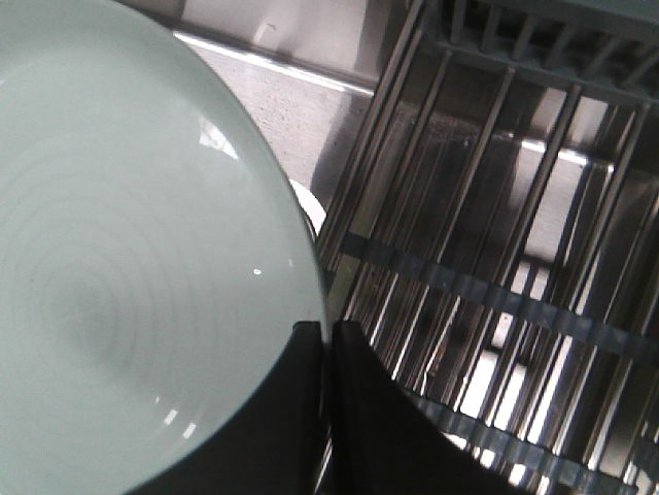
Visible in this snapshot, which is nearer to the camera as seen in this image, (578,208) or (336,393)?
(336,393)

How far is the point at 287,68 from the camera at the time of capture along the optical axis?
1.439 ft

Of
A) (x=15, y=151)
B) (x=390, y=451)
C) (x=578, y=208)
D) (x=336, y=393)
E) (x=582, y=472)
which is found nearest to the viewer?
(x=390, y=451)

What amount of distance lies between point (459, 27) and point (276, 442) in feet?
0.79

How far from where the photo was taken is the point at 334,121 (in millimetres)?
431

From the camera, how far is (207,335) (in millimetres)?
146

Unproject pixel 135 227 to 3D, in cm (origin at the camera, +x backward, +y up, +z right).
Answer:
(-14.9, 0.1, -5.7)

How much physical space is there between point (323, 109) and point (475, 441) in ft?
0.94

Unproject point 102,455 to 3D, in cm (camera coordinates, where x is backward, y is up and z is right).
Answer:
(-15.9, -6.9, -7.1)

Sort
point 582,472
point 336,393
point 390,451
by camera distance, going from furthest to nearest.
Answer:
point 582,472 > point 336,393 > point 390,451

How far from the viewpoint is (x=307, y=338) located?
0.10 metres

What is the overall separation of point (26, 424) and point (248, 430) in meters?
0.13

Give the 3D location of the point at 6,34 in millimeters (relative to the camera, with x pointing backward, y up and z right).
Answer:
(-148, 57, -94)

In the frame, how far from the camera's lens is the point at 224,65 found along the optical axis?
1.482 feet

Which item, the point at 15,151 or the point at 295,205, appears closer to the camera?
the point at 295,205

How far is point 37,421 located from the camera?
16.5cm

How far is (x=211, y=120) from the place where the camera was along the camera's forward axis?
0.453 ft

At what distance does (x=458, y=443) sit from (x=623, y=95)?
7.63 inches

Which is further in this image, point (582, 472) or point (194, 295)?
point (582, 472)

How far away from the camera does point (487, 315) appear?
0.27 m

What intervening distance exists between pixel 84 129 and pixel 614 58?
9.24 inches

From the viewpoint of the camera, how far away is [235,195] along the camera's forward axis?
0.14 m

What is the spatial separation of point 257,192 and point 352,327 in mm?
47
